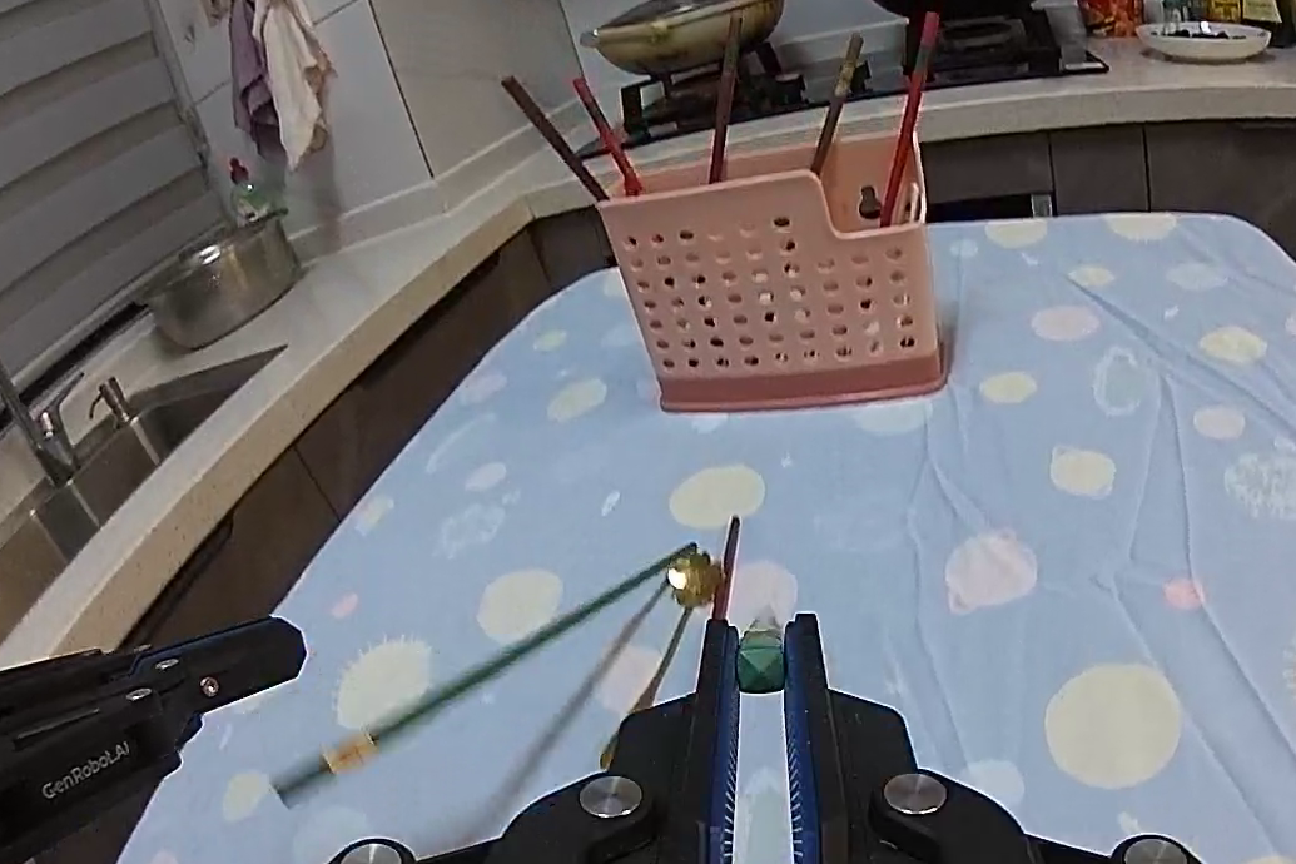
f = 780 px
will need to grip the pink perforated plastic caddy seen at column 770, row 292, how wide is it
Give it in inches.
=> approximately 7.2 in
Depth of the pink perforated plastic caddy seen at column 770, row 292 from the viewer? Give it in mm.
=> approximately 438 mm
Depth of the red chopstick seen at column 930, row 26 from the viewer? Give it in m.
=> approximately 0.396 m
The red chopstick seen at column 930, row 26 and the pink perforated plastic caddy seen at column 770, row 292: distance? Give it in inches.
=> approximately 7.3 in
